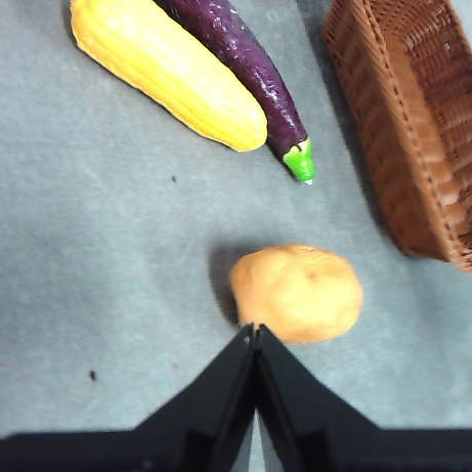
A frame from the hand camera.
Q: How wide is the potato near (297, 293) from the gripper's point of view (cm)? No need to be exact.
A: About 5 cm, judging by the image.
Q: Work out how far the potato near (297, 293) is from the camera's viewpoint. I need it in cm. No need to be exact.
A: 24 cm or so.
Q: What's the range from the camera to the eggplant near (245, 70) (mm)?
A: It's about 310 mm away.
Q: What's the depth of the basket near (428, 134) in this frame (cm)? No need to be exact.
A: Roughly 51 cm.
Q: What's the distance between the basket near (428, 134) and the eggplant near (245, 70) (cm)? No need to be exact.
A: Approximately 28 cm.
